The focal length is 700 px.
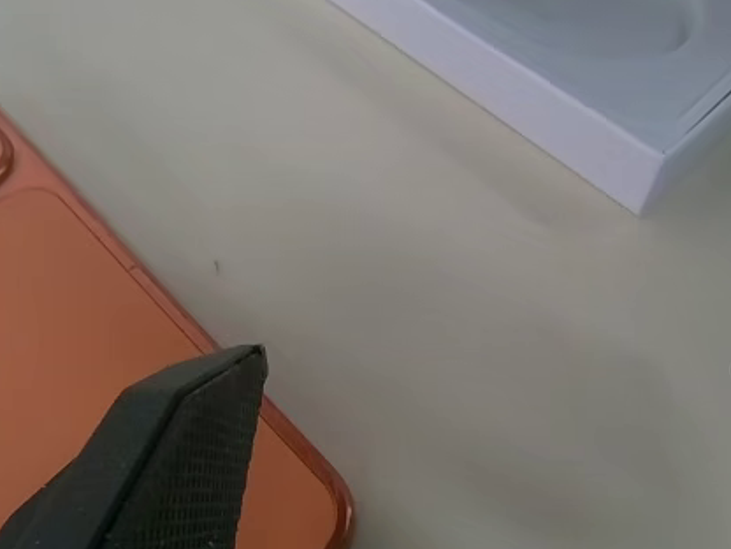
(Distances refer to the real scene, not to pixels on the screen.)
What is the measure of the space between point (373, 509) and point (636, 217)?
103 millimetres

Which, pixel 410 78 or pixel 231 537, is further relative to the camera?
pixel 410 78

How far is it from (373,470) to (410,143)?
9.4cm

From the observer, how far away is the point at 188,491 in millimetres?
75

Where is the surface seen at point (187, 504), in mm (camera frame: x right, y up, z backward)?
(-19, -24, -74)

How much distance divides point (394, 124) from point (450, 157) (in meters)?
0.020

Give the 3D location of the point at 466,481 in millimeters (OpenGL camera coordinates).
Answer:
(21, -43, -141)

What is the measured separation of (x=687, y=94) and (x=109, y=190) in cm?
15.5

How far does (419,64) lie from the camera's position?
0.213m

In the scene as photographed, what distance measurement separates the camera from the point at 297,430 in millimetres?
143

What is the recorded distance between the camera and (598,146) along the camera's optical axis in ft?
0.574

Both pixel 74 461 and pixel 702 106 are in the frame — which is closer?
pixel 74 461

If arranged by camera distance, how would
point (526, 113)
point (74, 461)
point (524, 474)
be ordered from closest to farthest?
point (74, 461), point (524, 474), point (526, 113)

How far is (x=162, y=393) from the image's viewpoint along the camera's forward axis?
0.259 feet

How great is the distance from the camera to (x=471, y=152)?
0.636 feet

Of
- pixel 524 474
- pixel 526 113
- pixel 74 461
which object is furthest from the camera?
pixel 526 113

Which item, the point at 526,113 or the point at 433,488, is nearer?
the point at 433,488

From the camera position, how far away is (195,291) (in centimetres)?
17.2

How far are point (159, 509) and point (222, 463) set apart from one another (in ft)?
0.059

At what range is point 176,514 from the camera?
7.1 centimetres

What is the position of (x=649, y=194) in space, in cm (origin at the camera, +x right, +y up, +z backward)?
(7.3, 2.1, -17.2)

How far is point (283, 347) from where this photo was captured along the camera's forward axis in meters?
0.162

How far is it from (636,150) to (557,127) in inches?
0.95
